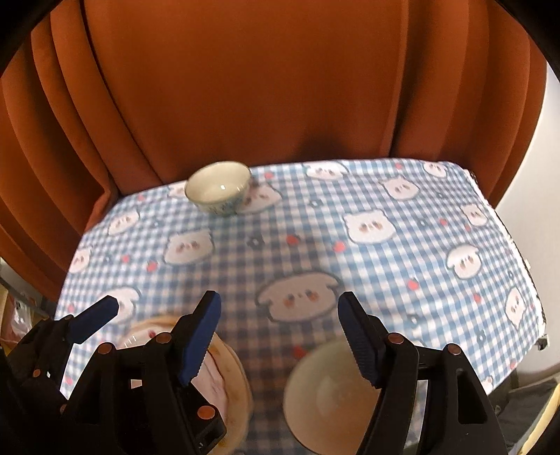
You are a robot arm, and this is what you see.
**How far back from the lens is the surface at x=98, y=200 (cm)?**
41 cm

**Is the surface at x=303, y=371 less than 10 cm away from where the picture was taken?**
no

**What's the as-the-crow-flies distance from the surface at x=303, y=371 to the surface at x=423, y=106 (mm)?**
594 mm

